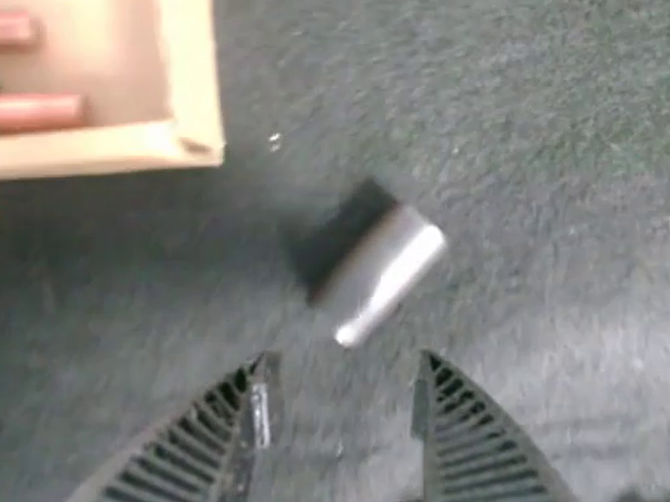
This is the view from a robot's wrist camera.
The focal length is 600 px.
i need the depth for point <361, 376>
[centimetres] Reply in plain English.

The camera is 16.7 cm from point <361, 376>.

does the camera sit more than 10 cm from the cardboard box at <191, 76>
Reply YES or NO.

YES

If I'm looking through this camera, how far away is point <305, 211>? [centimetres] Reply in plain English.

I'd estimate 16.2 cm.

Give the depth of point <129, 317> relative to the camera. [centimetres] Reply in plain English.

Roughly 16.6 cm from the viewpoint.

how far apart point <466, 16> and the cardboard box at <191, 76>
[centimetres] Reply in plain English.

Looks like 7.0 cm.

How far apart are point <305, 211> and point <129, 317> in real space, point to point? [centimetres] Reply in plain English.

It comes to 5.7 cm.

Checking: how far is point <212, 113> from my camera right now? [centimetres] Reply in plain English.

About 15.1 cm.

